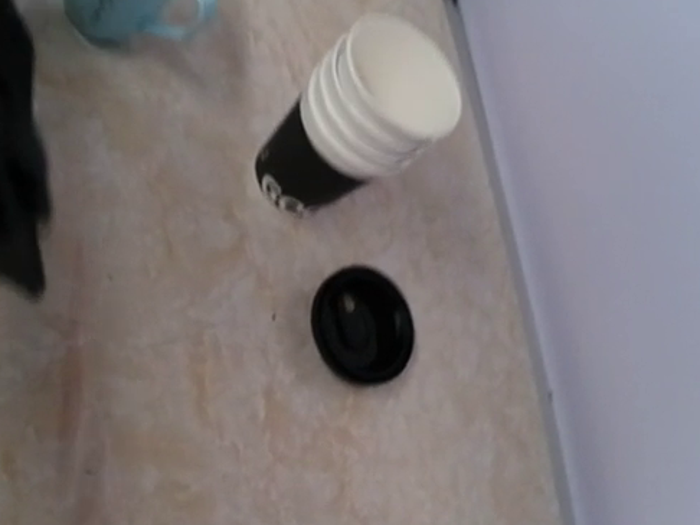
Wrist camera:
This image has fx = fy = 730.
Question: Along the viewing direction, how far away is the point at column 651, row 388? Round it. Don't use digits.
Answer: Twenty-four inches

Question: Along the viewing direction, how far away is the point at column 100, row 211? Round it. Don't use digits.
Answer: Nineteen inches

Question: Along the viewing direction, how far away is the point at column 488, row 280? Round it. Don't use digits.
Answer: Twenty-six inches

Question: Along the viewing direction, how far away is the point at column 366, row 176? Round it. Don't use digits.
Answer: Nineteen inches

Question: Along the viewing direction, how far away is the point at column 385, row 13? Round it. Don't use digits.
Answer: Twenty-nine inches

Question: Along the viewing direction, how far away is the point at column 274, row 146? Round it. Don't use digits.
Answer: Twenty inches

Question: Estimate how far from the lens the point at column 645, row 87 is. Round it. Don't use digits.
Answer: Twenty-five inches

